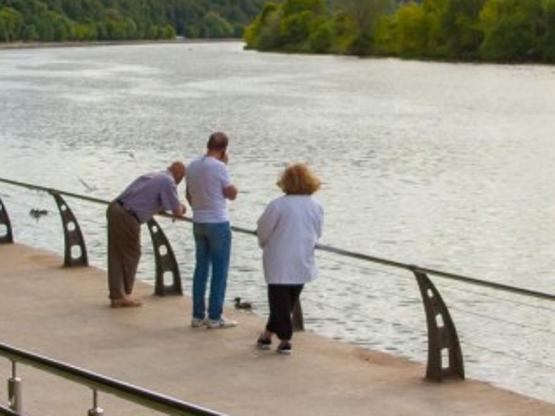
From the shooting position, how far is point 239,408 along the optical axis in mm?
11401

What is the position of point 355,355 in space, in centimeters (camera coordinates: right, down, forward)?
(65, 122, 1330)

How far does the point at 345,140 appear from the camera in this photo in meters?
53.4

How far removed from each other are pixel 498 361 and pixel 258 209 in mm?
16089

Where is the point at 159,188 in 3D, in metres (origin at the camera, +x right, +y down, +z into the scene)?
(-1.15, -0.19, 15.73)

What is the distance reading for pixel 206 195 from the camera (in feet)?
47.6

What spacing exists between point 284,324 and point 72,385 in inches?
84.7

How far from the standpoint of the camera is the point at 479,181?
3969 cm

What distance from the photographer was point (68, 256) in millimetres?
18785

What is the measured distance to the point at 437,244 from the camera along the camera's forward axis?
2848 cm

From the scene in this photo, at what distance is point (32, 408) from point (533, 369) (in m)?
6.70

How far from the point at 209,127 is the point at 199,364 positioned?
157ft

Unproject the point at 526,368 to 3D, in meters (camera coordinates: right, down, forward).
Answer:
(2.54, 1.63, 16.25)

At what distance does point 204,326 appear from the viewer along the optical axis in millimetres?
14576

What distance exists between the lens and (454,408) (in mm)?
11228

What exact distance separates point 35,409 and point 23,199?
2396 cm

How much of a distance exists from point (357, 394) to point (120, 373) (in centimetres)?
204

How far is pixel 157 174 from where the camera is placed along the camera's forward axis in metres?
15.8
